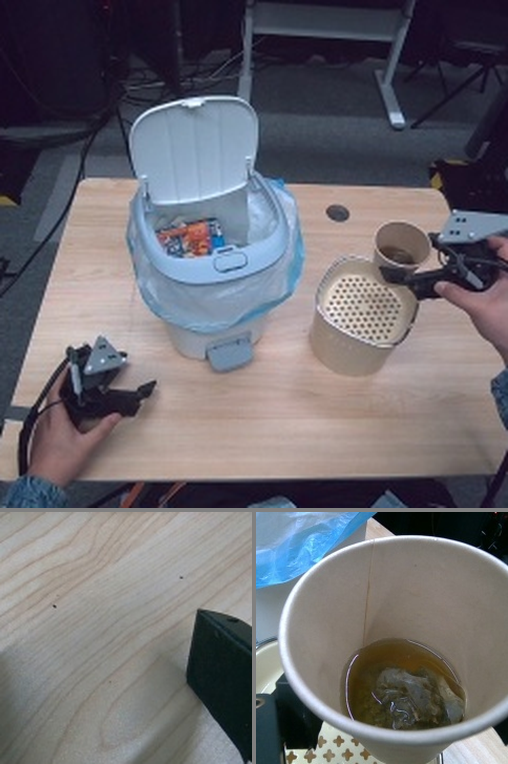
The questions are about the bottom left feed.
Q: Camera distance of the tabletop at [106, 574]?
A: 12.4cm
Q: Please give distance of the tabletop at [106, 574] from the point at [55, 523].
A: 3.2cm
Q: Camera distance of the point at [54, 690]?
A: 10.1cm
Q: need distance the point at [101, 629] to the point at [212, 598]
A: 4.4cm
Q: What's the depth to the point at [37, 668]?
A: 10.3cm
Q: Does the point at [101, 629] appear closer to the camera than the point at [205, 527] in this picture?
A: Yes
